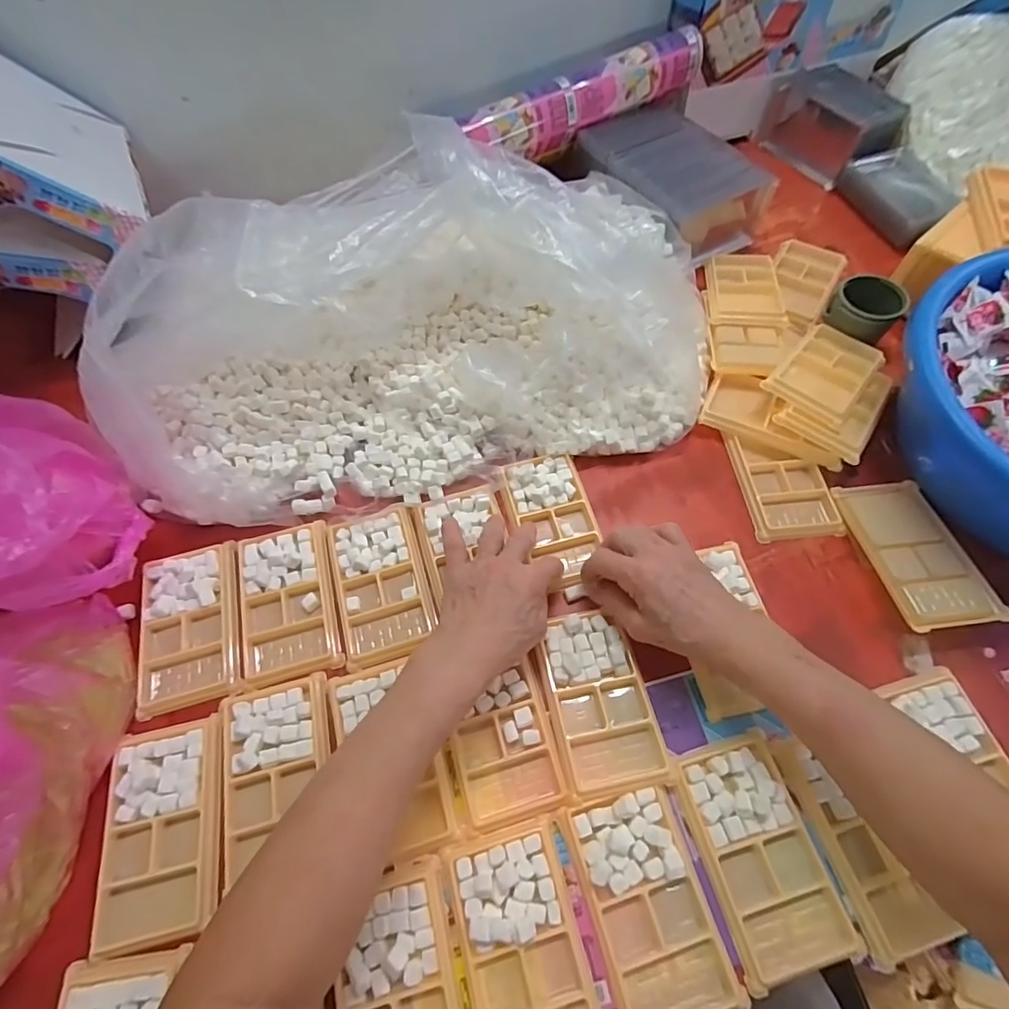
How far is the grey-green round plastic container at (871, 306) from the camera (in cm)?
54.9
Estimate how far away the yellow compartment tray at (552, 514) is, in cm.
48.7
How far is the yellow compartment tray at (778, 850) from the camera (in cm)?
36.0
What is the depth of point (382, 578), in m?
0.456
